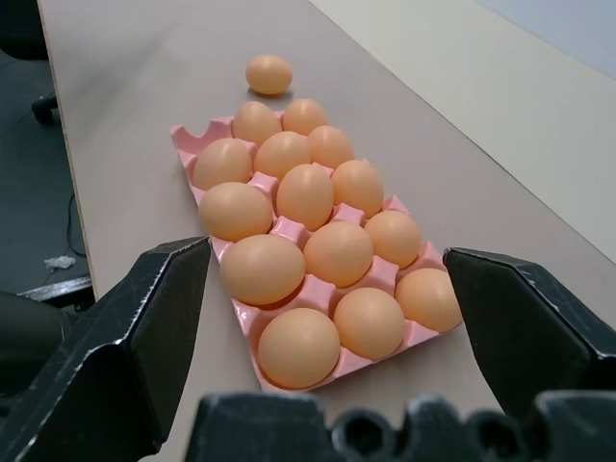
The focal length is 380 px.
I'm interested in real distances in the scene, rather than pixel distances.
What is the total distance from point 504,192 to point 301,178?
219 millimetres

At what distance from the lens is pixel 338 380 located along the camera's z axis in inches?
8.59

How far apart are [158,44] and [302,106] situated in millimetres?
249

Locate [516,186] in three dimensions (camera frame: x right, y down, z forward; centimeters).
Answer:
(20.9, -4.3, 37.2)

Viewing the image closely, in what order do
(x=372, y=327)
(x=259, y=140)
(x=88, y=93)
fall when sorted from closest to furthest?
(x=372, y=327) → (x=259, y=140) → (x=88, y=93)

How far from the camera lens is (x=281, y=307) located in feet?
0.70

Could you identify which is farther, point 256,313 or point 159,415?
point 256,313

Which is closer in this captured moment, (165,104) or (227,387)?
(227,387)

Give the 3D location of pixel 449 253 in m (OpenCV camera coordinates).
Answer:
(0.038, 0.006, 0.100)

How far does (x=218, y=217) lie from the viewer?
0.23 meters

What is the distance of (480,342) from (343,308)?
13.0cm

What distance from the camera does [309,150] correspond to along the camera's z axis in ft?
0.98

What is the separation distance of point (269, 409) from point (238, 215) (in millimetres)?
193

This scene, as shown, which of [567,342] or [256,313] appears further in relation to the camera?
[256,313]

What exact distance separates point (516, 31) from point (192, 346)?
0.84 m

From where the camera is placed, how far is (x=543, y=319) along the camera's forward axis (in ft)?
0.21

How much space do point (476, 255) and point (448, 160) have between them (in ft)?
1.07

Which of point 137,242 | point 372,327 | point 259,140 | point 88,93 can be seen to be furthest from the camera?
point 88,93

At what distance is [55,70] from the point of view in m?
0.40

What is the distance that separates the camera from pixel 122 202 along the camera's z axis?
28.5cm

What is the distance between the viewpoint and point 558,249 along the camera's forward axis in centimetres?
31.6

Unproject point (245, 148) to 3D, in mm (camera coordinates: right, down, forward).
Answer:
(-45, -63, 295)

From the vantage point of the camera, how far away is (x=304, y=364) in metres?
0.19
